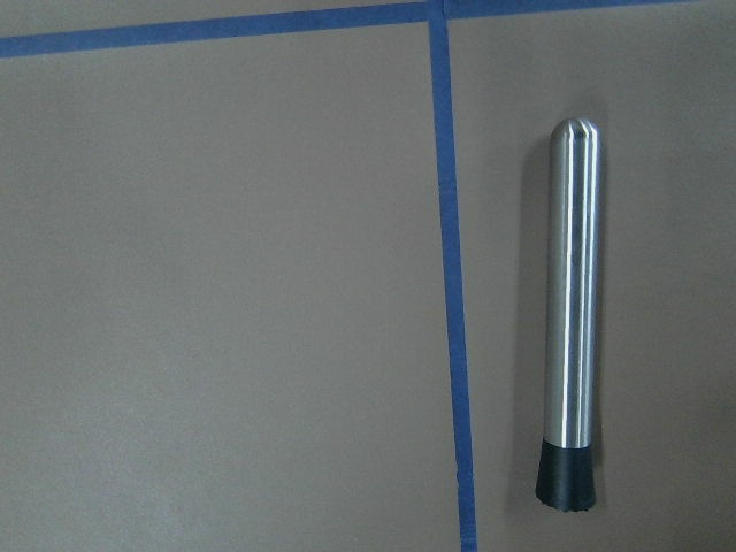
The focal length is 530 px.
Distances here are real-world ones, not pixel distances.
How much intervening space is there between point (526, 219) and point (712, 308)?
0.119m

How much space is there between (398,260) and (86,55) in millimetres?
194

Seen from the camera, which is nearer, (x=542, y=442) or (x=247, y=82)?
(x=247, y=82)

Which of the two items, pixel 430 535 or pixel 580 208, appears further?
pixel 430 535

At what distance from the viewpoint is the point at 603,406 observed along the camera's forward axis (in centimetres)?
30.9

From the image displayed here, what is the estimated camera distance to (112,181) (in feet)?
0.936

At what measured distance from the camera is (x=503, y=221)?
0.957ft

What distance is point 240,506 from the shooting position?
0.315m

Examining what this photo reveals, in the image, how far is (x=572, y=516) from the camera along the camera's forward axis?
1.047 feet

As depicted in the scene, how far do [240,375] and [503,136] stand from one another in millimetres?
195

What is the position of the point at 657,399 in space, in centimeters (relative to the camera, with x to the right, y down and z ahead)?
(16.7, 7.0, 30.9)

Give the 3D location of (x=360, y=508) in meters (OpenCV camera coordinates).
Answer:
(-0.005, 0.136, 0.316)

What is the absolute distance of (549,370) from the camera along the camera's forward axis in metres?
0.294

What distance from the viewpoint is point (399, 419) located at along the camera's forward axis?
1.011ft

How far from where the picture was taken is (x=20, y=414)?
30.4 cm

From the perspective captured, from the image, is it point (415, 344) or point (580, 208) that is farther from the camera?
point (415, 344)

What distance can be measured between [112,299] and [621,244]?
0.926 ft

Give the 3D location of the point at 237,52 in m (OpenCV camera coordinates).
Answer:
(-0.068, -0.117, 0.277)

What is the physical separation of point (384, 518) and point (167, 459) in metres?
0.132

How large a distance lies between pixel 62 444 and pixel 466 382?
0.770 feet

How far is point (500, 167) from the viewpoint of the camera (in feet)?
0.943
